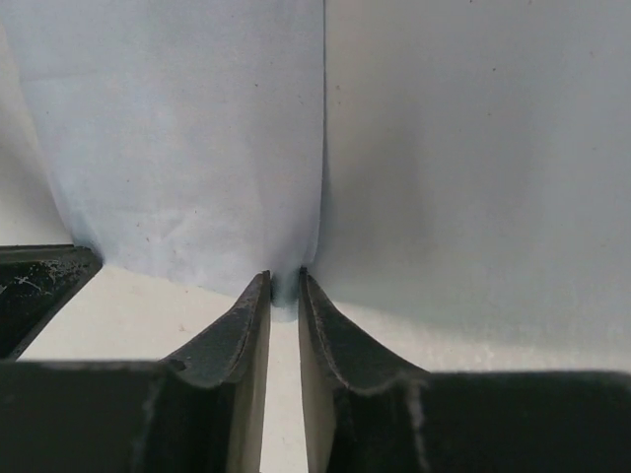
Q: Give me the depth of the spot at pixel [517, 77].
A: The depth is 10.1 centimetres.
